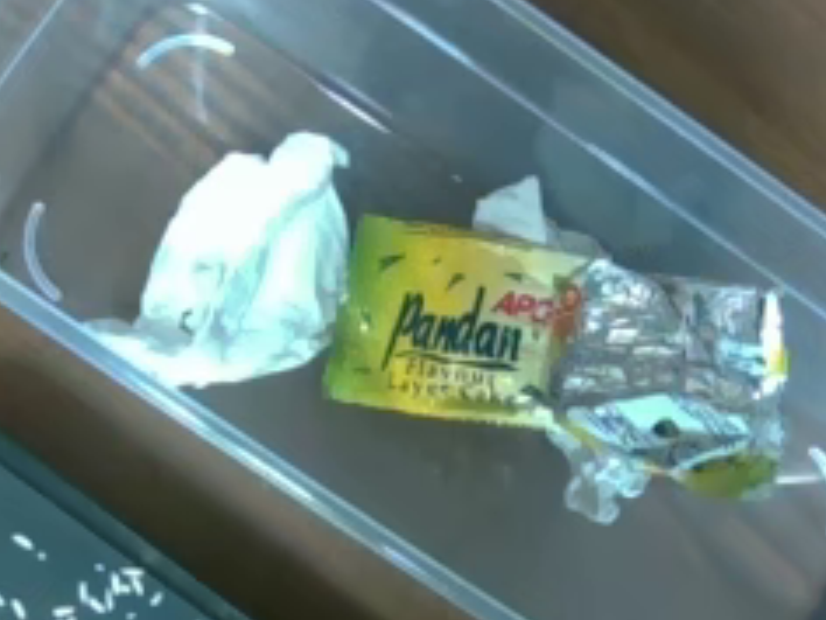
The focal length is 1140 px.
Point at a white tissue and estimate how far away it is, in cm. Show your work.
Pixel: (253, 250)
Endpoints: (177, 211), (331, 327)
Apparent span = √((331 - 177)² + (327 - 211)²) = 193 px
Physical span ≈ 5.6 cm
Depth = focal length · physical span / apparent span = 1140 · 5.6 / 193 = 33.1 cm
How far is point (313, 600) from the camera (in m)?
0.362
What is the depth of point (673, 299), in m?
0.320
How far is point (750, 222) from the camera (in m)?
0.300
